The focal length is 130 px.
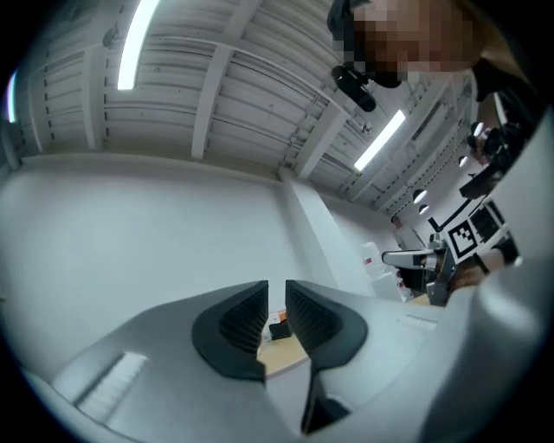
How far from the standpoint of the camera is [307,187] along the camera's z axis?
6.641 ft

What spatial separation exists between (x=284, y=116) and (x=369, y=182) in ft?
8.399

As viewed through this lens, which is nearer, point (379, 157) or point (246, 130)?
point (246, 130)

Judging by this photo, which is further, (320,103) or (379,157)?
(379,157)

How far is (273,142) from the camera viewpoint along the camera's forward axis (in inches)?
73.31

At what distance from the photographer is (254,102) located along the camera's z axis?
4.409ft

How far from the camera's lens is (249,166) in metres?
1.912

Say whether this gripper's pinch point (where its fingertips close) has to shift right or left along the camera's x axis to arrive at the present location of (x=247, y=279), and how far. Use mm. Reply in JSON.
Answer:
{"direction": "left", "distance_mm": 250}

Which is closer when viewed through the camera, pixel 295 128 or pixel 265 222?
pixel 265 222

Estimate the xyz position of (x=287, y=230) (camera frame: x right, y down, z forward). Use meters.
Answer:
(0.138, 0.142, 1.578)

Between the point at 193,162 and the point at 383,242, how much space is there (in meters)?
4.229

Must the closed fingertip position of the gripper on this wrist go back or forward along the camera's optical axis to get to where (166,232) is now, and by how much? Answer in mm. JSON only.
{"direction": "forward", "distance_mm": 794}

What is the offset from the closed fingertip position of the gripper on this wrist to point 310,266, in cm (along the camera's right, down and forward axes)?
(36.4, 46.5, 125.3)

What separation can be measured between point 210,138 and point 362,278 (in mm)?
2625

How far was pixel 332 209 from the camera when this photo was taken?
2.470 metres

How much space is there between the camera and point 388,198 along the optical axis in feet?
11.592

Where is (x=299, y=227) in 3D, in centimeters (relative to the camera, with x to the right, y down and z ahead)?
(28.2, 11.3, 160.8)

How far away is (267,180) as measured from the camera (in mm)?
1934

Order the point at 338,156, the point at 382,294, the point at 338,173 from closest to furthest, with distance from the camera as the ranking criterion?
the point at 382,294 → the point at 338,156 → the point at 338,173

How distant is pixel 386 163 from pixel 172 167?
4041mm

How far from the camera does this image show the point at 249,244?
1222mm

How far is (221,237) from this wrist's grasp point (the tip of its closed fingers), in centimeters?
114.4

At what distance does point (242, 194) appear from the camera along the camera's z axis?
5.238 ft

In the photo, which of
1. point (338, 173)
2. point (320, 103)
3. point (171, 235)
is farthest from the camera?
point (338, 173)

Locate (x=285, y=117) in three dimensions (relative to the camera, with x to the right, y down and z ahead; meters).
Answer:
(0.126, -1.461, 1.593)

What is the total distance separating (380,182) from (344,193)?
4.199 ft

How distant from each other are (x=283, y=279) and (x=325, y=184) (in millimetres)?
2485
